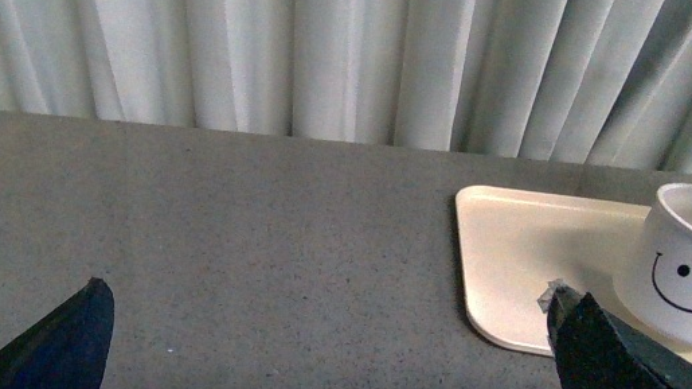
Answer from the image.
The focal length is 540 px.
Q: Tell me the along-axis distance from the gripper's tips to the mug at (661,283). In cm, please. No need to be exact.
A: 23cm
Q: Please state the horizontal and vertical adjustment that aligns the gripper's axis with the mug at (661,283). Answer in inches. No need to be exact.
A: right by 11in, down by 7in
